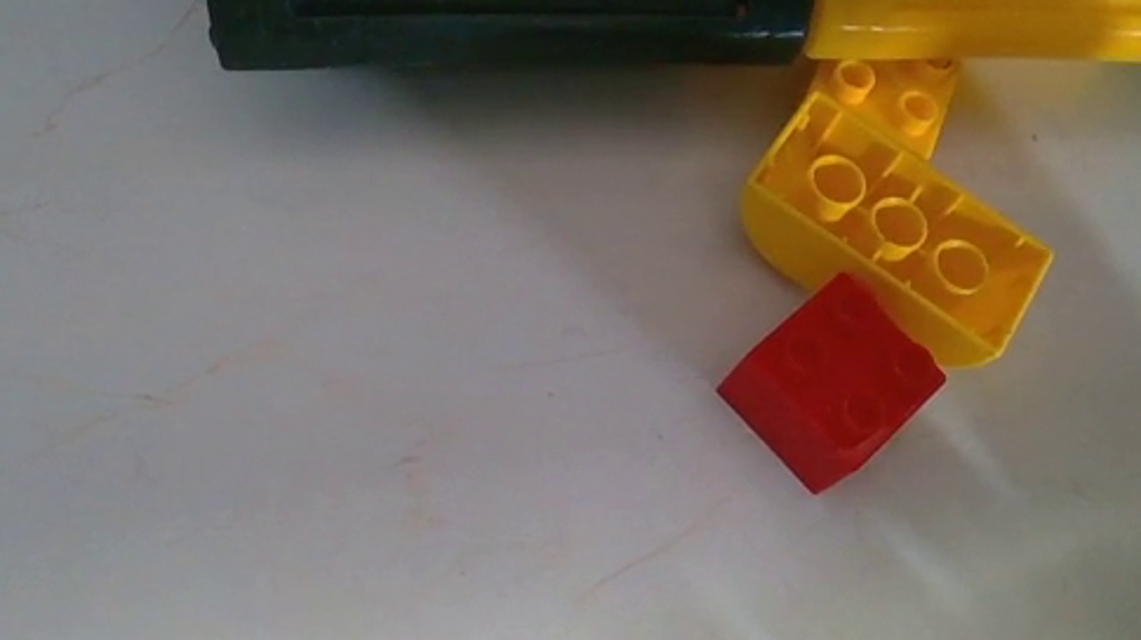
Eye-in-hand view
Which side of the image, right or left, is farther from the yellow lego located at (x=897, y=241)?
left
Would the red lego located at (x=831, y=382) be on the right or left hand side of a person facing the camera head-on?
left
